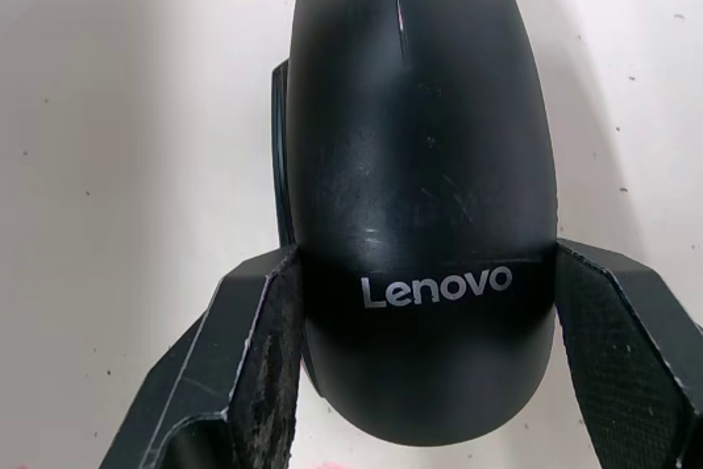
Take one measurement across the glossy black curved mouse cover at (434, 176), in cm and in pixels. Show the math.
Actual size ≈ 5.2 cm
Edges: (289, 194), (551, 162)
Apparent size = √((551 − 289)² + (194 − 162)²) = 264 px
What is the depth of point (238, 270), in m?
0.082
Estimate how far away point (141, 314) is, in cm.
14.1
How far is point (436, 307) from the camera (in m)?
0.085
